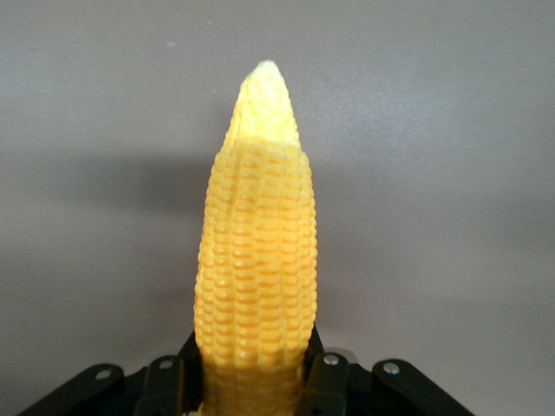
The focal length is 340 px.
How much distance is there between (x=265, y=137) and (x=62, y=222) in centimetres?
15.6

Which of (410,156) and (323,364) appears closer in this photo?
(323,364)

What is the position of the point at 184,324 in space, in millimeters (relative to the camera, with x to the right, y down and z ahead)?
(-61, 74, 214)

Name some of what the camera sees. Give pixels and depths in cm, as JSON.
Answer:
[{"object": "corn", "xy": [258, 285], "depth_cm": 11.6}]

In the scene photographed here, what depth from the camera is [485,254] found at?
197 millimetres

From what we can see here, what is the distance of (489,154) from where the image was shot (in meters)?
0.187

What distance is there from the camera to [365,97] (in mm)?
184

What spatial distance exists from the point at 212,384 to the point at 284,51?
163mm

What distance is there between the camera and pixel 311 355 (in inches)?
4.81

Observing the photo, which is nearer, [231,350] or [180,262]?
[231,350]

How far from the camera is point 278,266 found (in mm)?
117

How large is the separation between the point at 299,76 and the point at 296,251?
0.357 ft

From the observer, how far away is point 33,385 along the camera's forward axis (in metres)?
0.228

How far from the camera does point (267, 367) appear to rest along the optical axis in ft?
0.379

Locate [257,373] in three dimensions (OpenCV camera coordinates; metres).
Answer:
(-0.007, 0.057, 0.115)

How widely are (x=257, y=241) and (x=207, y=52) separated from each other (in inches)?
4.84

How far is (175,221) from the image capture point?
0.202m
